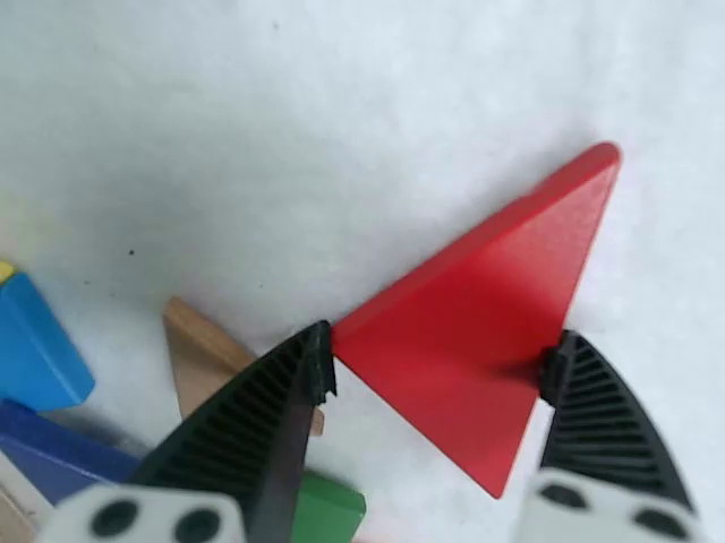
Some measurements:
(1) Estimate how far from the lens the green square block located at <329, 509> is. In inches, please.
Solution: It's roughly 5.5 inches from the lens.
(2) Estimate how far from the lens the smooth flat red triangle located at <497, 283> is. In inches, please.
Solution: It's roughly 4.0 inches from the lens.
(3) Estimate how far from the lens the small plain wooden triangle located at <204, 362> is. In inches, please.
Solution: It's roughly 4.6 inches from the lens.
(4) Estimate how far from the lens the spot at <621, 446> is. In inches, please.
Solution: It's roughly 3.4 inches from the lens.
(5) Estimate how far from the lens the spot at <375, 241> is. In inches, please.
Solution: It's roughly 4.1 inches from the lens.
